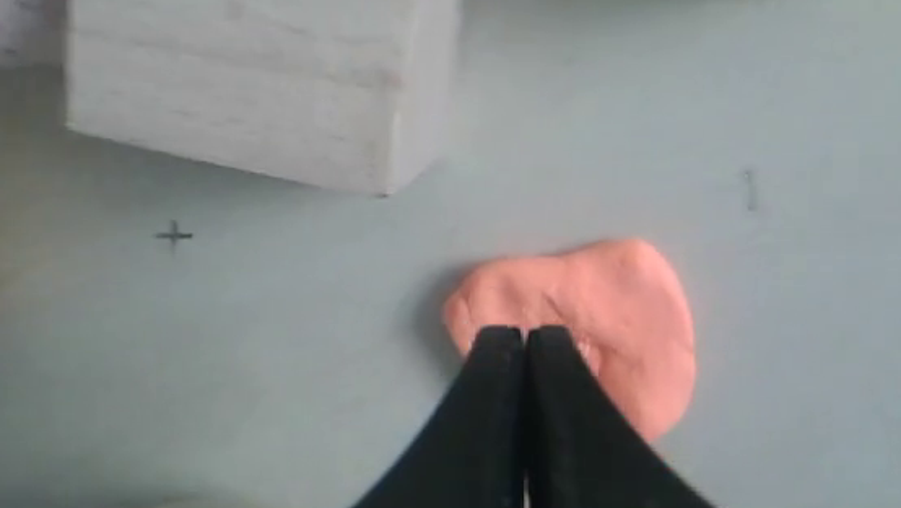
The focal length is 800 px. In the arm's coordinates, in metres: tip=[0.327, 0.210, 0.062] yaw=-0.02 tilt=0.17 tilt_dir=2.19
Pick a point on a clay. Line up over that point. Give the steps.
Clay: at (615, 292)
Spot straight below the gripper: (553, 214)
Offset right in the image ≈ 0.017 m
Offset up in the image ≈ -0.017 m
Image right, in the arm's axes = (cos(yaw), sin(yaw)) = (cos(-0.02), sin(-0.02)) = (1.000, -0.020)
Image up, in the arm's axes = (-sin(yaw), cos(yaw)) = (0.020, 1.000)
Move = offset right × image right + offset up × image up = 0.017 × (1.000, -0.020) + (-0.017) × (0.020, 1.000) = (0.017, -0.017) m
New position = tip + move = (0.327, 0.210) + (0.017, -0.017) = (0.344, 0.193) m
Distance to move = √(0.017² + (-0.017)²) = 0.024 m
Already lined up (within 0.02 m)? 0.024 ≥ 0.02, so no
